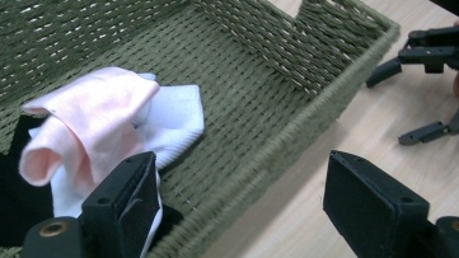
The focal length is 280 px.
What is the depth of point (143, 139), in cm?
24.4
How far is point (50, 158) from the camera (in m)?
0.184
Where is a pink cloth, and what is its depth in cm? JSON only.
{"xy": [84, 140], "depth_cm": 19.2}
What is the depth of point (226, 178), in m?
0.261
